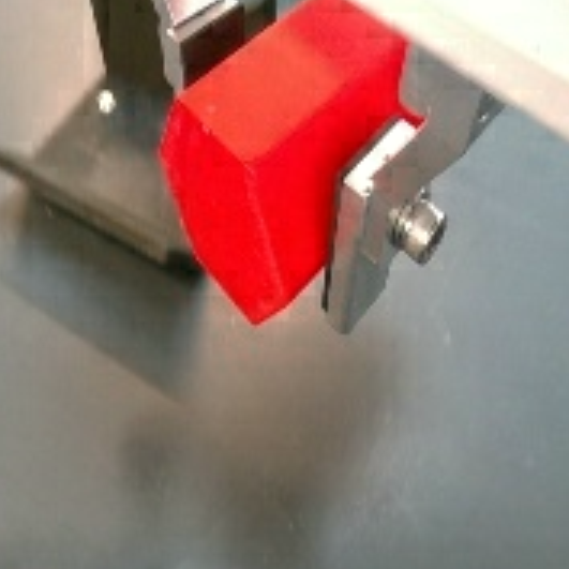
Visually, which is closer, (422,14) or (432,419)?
(422,14)

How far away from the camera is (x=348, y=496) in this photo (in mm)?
202

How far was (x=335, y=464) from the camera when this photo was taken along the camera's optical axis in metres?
0.208

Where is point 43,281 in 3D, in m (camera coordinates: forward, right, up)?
(0.248, -0.123, 0.001)

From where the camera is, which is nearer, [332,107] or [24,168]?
[332,107]

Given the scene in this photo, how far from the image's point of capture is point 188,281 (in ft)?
0.823

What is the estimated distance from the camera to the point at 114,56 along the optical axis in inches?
12.12

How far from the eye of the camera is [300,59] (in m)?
0.125

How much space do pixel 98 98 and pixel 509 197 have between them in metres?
0.244

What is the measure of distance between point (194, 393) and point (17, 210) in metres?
0.137

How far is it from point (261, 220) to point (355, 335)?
0.435 ft

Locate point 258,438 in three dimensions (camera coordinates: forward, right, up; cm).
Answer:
(21.2, -1.1, -5.0)

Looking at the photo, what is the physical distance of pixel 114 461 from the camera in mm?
205

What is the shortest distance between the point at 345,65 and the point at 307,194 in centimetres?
2.5

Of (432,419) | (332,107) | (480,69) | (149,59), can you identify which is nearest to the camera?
(480,69)

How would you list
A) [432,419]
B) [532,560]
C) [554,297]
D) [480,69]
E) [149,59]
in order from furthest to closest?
[149,59] > [554,297] > [432,419] > [532,560] > [480,69]

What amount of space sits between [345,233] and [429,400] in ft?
0.425

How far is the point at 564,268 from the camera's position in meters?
0.261

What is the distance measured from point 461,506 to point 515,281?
98 millimetres

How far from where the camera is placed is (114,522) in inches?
7.61

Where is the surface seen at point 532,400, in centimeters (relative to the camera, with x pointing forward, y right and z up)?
(22.5, 10.9, -3.9)

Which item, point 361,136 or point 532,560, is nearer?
point 361,136

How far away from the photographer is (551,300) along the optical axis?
0.251m
